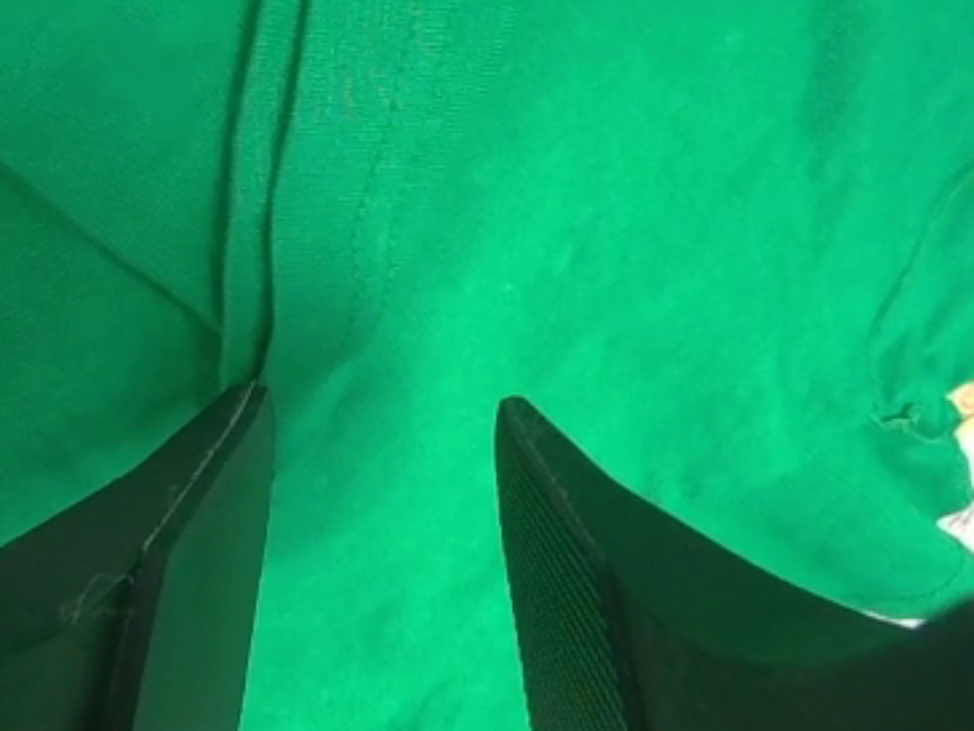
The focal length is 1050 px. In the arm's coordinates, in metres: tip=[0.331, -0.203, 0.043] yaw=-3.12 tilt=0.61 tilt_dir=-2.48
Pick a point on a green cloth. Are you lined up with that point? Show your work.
Green cloth: pixel (663, 38)
Spot straight below the gripper: (314, 345)
Offset right in the image: about 0.068 m
Offset up in the image: about 0.039 m
Image right, in the arm's axes = (cos(yaw), sin(yaw)) = (cos(-3.12), sin(-3.12)) = (-1.000, -0.022)
Image up, in the arm's axes = (-sin(yaw), cos(yaw)) = (0.022, -1.000)
Move = offset right * image right + offset up * image up = 0.068 * (-1.000, -0.022) + 0.039 * (0.022, -1.000) = (-0.067, -0.040) m
New position = tip + move = (0.331, -0.203) + (-0.067, -0.040) = (0.264, -0.243) m
Length of the move = sqrt((-0.067)^2 + (-0.040)^2) = 0.078 m
Lined up (within 0.02 m)? 0.078 >= 0.02, so no
